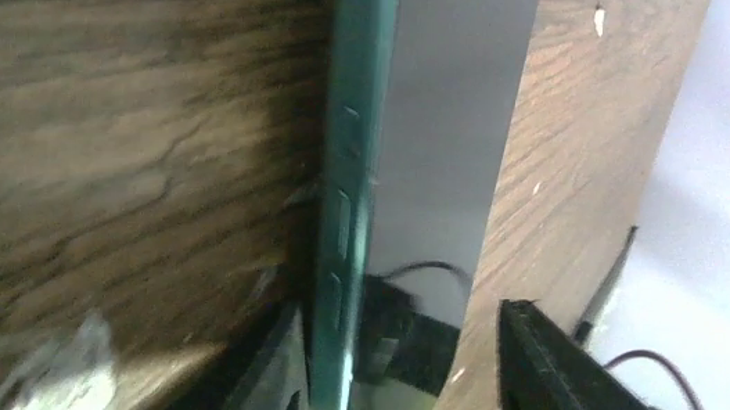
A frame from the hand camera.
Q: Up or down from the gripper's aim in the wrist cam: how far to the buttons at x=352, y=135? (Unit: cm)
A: 4.0 centimetres up
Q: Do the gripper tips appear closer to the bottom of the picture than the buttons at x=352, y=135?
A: yes
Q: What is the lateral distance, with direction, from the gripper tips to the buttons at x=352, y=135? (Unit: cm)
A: 0.7 centimetres to the left
